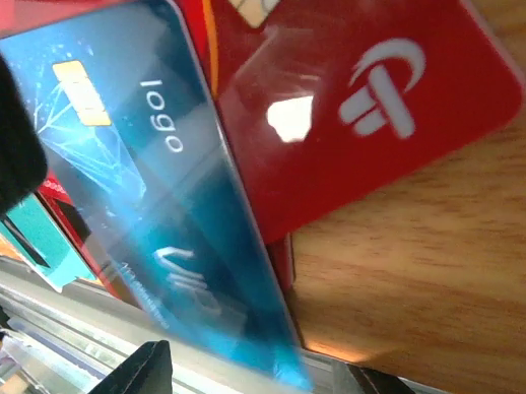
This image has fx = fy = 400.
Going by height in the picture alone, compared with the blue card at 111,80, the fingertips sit lower.
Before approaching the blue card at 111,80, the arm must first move 0.021 m to the left and 0.065 m up.
